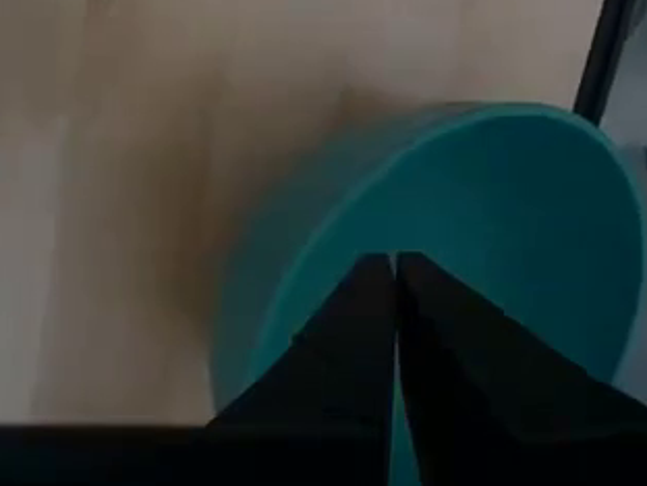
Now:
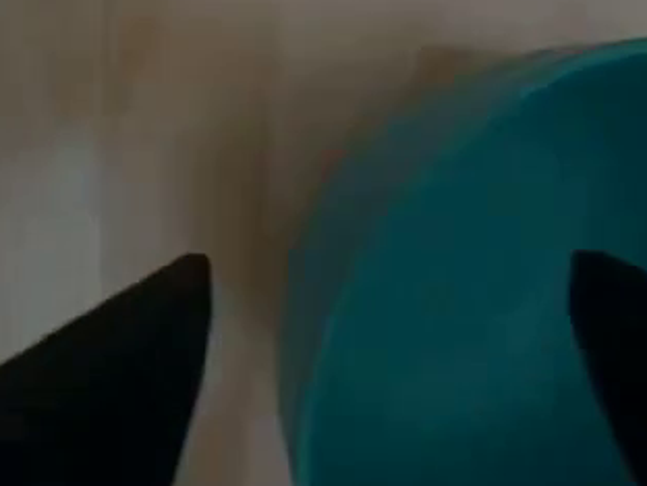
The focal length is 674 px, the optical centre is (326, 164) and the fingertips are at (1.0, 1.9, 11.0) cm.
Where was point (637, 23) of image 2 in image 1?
[511, 88]
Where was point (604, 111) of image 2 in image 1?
[483, 157]
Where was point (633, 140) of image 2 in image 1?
[504, 183]
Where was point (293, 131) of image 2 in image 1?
[229, 153]
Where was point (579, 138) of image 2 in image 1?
[462, 178]
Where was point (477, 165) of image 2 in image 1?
[380, 193]
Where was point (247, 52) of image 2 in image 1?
[198, 82]
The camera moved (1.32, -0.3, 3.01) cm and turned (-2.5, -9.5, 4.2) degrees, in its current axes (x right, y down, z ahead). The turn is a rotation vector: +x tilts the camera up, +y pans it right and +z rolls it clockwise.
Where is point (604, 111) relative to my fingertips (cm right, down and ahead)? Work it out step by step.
In image 1: (483, 157)
Lens distortion: small
Without the rotation = (483, 157) rotated by (2.5, 9.5, -4.2) degrees = (605, 110)
Parallax in x = 605 − 604 = 1 px, too small to triangulate
Depth ≈ 18.3 cm
Right of the camera = (x − centre x) × depth / focal length = (604 − 326) × 18.3 / 674 = 7.5 cm
Down from the camera = (y − centre y) × depth / focal length = (111 − 164) × 18.3 / 674 = -1.4 cm
From the fingertips = (right, down, depth) − fingertips = (7.5, -1.4, 18.3) − (1.0, 1.9, 11.0) = (6.5, -3.3, 7.3) cm
Between the fingers? no
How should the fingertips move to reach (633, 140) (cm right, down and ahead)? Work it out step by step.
In image 1: (504, 183)
Lens distortion: small
Without the rotation = (504, 183) rotated by (2.5, 9.5, -4.2) degrees = (630, 136)
Parallax in y = 136 − 140 = -4 px, too small to triangulate
Depth ≈ 18.5 cm
Right of the camera = (x − centre x) × depth / focal length = (633 − 326) × 18.5 / 674 = 8.4 cm
Down from the camera = (y − centre y) × depth / focal length = (140 − 164) × 18.5 / 674 = -0.7 cm
From the fingertips = (right, down, depth) − fingertips = (8.4, -0.7, 18.5) − (1.0, 1.9, 11.0) = (7.4, -2.6, 7.5) cm
Between the fingers? no
